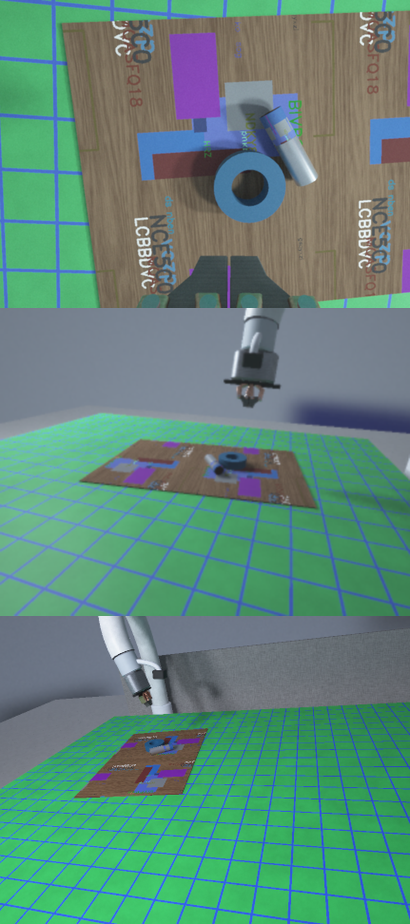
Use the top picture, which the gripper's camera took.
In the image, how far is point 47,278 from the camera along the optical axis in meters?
0.230

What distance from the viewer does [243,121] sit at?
0.200m

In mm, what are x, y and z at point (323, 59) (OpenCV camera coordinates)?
(108, -85, 189)

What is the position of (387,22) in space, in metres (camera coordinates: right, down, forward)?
(0.164, -0.118, 0.182)

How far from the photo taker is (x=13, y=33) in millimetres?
207

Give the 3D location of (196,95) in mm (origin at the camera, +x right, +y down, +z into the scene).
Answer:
(-6, -52, 200)

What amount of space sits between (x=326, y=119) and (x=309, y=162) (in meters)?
0.047

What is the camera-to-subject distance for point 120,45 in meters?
0.200

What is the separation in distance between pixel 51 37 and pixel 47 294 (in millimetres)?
235

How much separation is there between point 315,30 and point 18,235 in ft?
1.072

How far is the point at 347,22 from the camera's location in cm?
18.5

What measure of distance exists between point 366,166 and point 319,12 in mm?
149

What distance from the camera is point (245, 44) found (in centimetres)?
19.3

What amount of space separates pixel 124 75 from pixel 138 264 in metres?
0.173

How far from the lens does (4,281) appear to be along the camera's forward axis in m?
0.233

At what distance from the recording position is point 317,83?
19.2 centimetres

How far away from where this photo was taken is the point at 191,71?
0.650ft

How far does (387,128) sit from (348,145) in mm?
40
